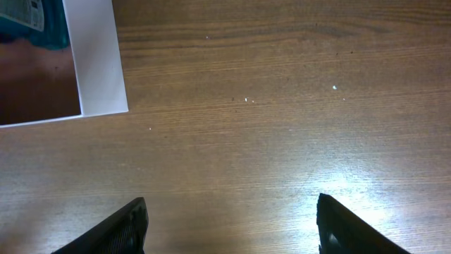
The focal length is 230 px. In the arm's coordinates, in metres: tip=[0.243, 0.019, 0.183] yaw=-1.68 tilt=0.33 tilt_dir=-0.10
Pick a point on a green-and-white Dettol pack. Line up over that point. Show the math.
Green-and-white Dettol pack: pixel (32, 17)
Spot straight below the gripper: (224, 139)
Offset right in the image ≈ -0.190 m
Offset up in the image ≈ 0.128 m
Image right, in the arm's axes = (cos(yaw), sin(yaw)) = (cos(-1.68), sin(-1.68)) = (-0.109, -0.994)
Image up, in the arm's axes = (-sin(yaw), cos(yaw)) = (0.994, -0.109)
Move = offset right · image right + offset up · image up = -0.190 · (-0.109, -0.994) + 0.128 · (0.994, -0.109) = (0.148, 0.175) m
New position = tip + move = (0.243, 0.019) + (0.148, 0.175) = (0.391, 0.194) m
Length of the move = √(0.148² + 0.175²) = 0.229 m
Lined up already (within 0.02 m)? 0.229 ≥ 0.02, so no
